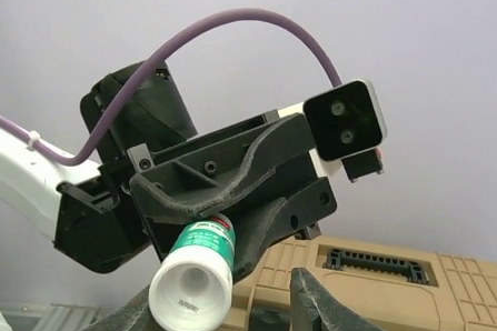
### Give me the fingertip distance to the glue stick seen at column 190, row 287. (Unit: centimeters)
4.3 centimeters

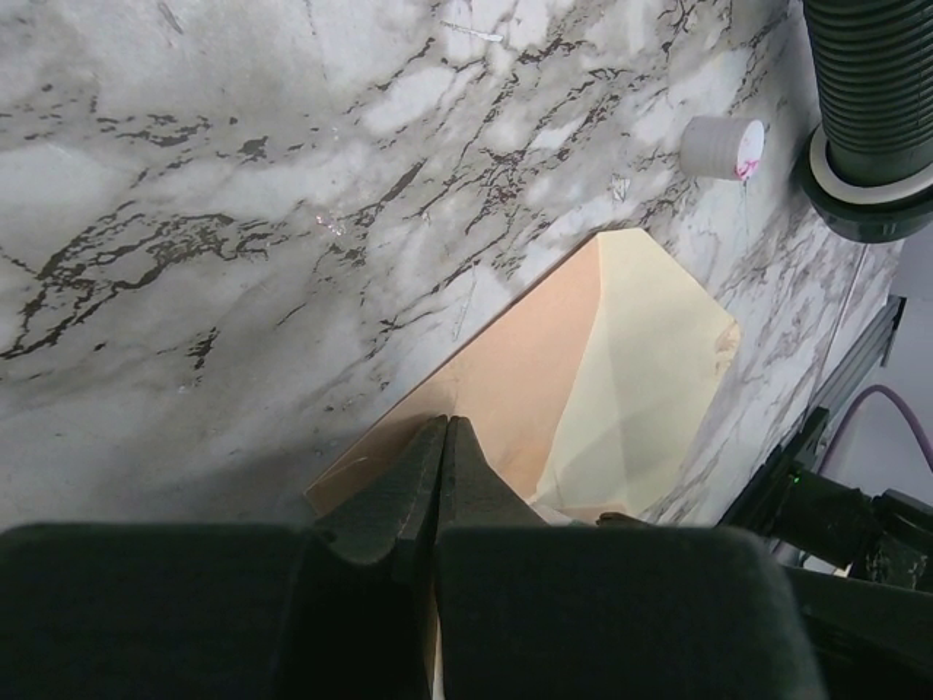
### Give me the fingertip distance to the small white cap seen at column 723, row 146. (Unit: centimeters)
13.2 centimeters

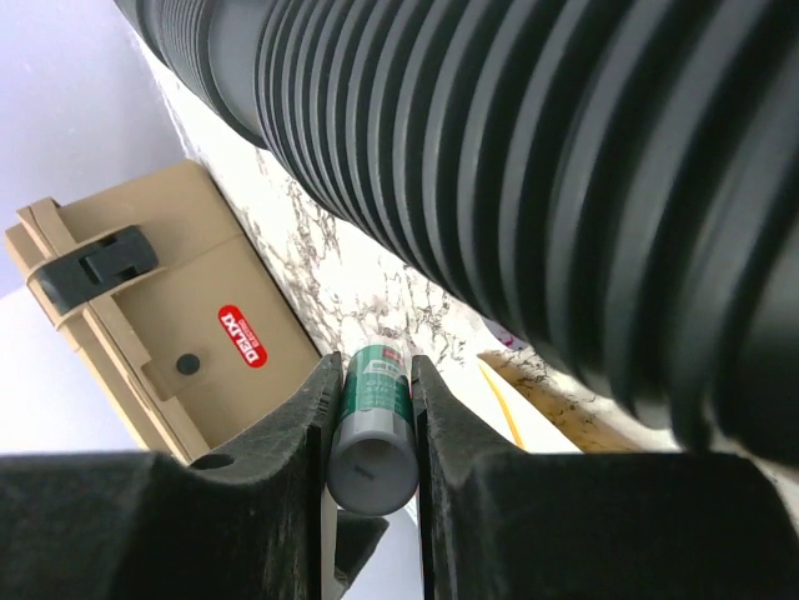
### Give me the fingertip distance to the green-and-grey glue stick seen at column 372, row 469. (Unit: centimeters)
4.5 centimeters

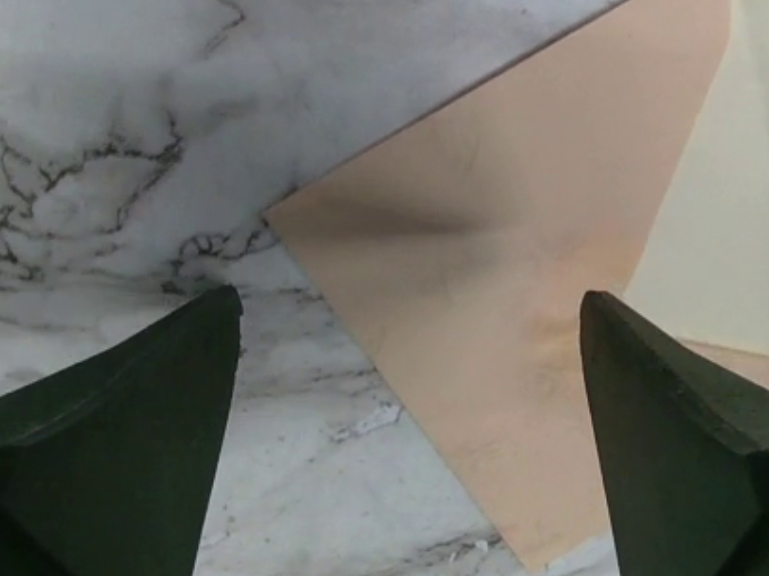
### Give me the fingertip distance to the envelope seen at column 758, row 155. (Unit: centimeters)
9.9 centimeters

